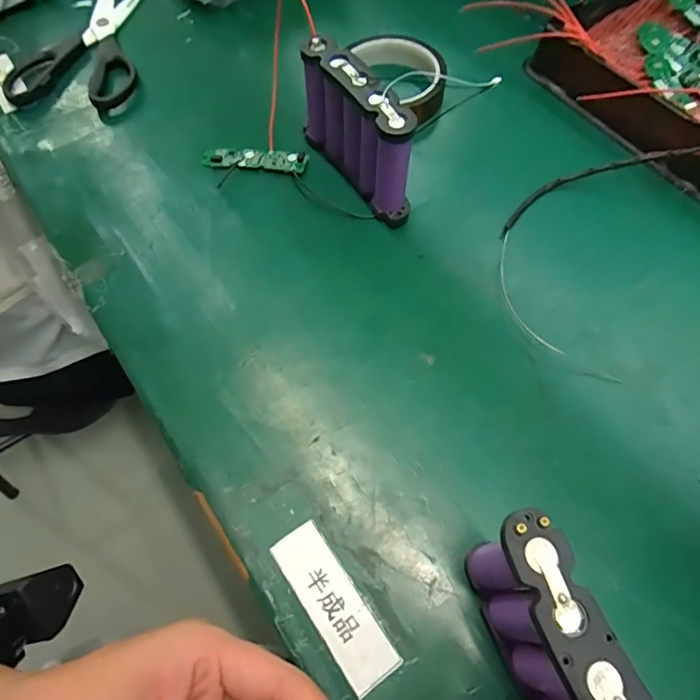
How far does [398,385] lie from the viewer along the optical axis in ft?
1.000

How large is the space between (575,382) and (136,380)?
273 millimetres

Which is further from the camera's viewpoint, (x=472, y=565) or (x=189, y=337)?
(x=189, y=337)

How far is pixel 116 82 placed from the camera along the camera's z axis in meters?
0.427

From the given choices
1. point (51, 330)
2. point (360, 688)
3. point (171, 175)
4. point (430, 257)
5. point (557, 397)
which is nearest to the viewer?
point (360, 688)

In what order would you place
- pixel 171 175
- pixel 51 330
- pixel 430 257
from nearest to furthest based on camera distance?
pixel 430 257
pixel 171 175
pixel 51 330

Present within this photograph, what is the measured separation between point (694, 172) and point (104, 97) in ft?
1.549

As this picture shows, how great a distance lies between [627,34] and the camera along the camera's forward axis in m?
0.443

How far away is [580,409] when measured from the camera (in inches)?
11.70

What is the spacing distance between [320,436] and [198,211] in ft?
0.645

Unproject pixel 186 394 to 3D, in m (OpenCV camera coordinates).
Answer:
(-0.101, 0.028, 0.303)

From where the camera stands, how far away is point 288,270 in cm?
34.5

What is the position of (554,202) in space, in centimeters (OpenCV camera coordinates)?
(15.3, -11.0, 36.7)

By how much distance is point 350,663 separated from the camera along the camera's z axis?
23.8 centimetres

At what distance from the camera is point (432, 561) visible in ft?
0.847

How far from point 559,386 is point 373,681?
0.631ft

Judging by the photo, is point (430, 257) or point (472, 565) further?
point (430, 257)

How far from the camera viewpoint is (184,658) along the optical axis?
20.4 centimetres

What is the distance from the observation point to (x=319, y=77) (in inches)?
13.23

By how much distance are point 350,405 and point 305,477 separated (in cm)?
5.1

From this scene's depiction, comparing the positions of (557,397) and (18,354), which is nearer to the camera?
(557,397)

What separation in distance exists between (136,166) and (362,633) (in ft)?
1.205

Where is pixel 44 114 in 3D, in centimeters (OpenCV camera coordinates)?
(-26.7, -20.6, 43.1)
